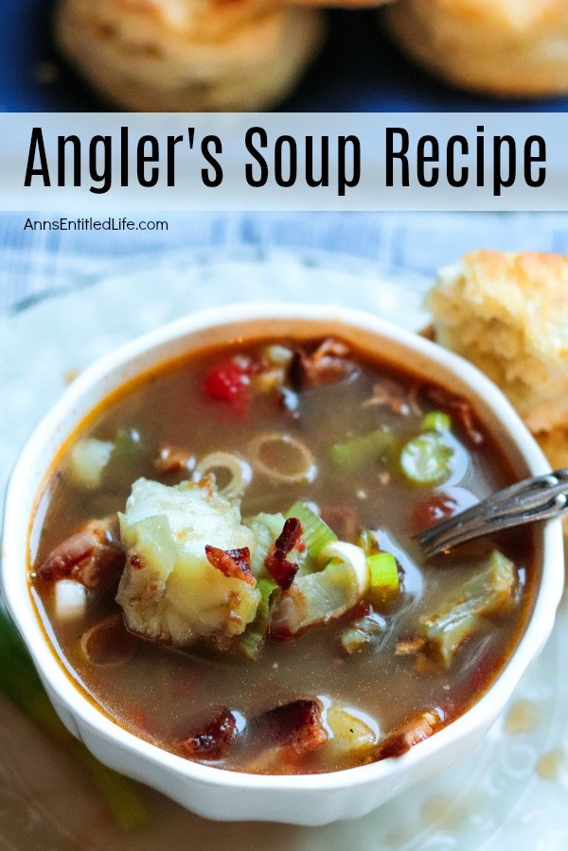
The bacon piece seen at <87, 556> appears at a camera distance of 31.7 centimetres.
Of the spot at <184, 596> and the onion piece seen at <286, 446>, the shallower in depth is the spot at <184, 596>.
In camera coordinates, the soup has a depth of 30.3 centimetres.
The onion piece seen at <286, 446> and the soup seen at <276, 558> are 5.1 centimetres apart.
The sliced celery seen at <469, 608> appears at a camera distance of 31.8 centimetres.
As for the spot at <153, 408> and the spot at <171, 533>, the farther away is the spot at <153, 408>.
